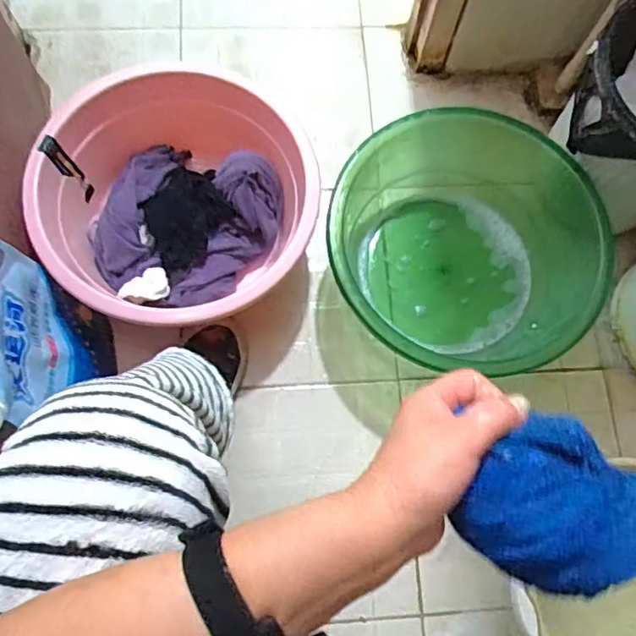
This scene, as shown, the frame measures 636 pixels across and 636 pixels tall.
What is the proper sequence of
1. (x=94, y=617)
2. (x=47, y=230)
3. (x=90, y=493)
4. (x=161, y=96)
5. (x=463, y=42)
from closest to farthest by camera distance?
(x=94, y=617)
(x=90, y=493)
(x=47, y=230)
(x=161, y=96)
(x=463, y=42)

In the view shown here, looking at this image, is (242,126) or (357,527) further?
(242,126)

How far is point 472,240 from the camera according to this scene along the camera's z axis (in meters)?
0.882

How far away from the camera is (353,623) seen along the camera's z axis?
0.720 m

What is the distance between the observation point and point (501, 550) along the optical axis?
0.311m

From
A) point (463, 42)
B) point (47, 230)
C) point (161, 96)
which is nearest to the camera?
point (47, 230)

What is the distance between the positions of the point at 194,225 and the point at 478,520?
571 millimetres

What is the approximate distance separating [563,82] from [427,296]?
0.421 metres

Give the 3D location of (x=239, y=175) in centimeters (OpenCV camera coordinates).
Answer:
(-10.3, -18.7, 77.0)

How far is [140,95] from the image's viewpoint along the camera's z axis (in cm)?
76.2

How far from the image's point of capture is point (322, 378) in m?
0.813

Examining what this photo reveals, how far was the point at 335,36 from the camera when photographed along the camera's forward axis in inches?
38.58

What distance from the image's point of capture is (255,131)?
79.3 cm

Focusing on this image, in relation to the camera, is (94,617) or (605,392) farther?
(605,392)

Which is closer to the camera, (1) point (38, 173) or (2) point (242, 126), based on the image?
(1) point (38, 173)

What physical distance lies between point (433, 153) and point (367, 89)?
6.90 inches

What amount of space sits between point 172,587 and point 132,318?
41.2cm

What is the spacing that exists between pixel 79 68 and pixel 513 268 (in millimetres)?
725

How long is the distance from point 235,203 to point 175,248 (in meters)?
0.100

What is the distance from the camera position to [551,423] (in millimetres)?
320

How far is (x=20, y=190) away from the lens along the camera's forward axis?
0.682 meters

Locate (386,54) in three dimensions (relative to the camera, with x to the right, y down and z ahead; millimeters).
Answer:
(113, -430, 959)

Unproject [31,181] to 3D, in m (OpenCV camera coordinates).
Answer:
(-0.338, -0.161, 0.694)
